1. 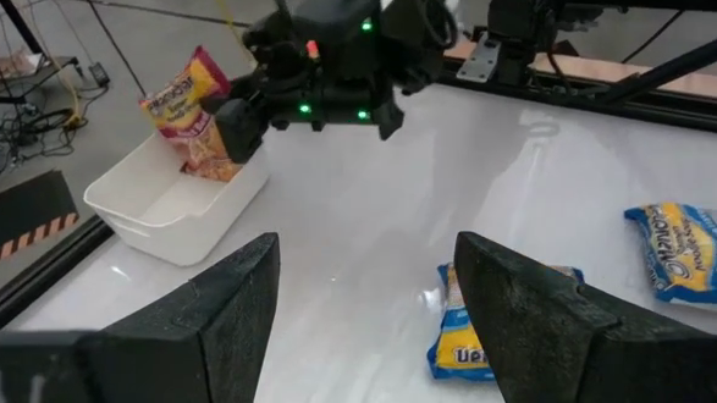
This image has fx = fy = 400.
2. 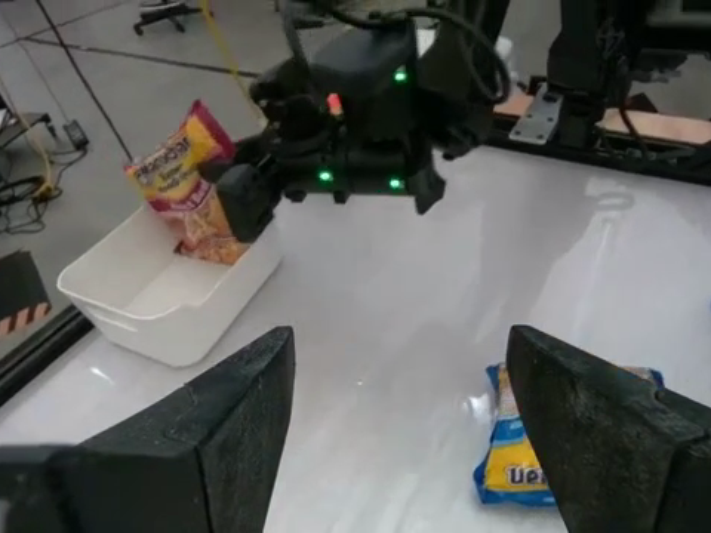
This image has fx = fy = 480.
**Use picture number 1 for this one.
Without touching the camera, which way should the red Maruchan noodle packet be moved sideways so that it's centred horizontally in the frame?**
right

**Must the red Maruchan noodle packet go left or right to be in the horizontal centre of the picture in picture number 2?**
right

